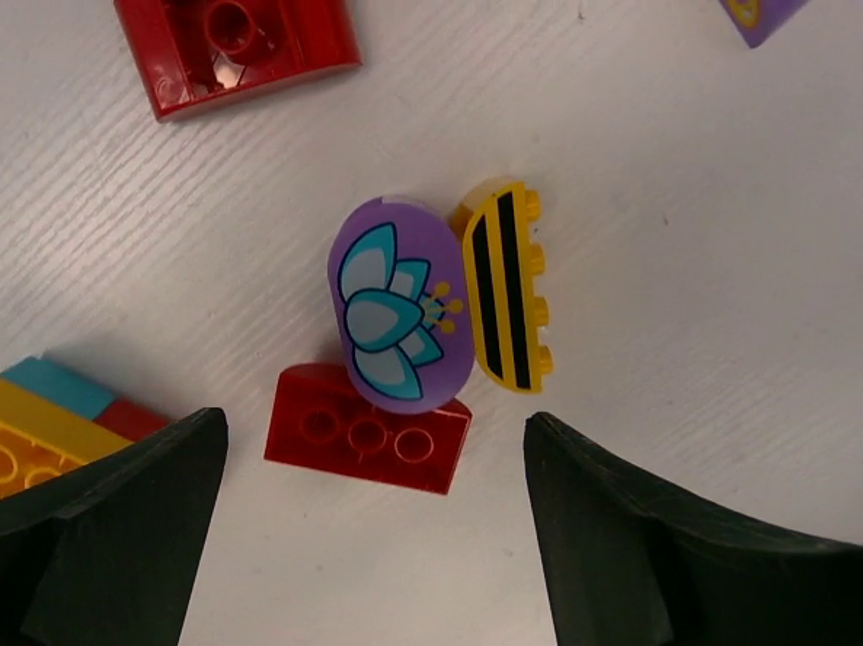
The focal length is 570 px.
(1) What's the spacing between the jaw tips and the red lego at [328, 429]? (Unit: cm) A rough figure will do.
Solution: about 4 centimeters
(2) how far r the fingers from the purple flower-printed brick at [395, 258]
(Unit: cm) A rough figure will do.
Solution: about 5 centimeters
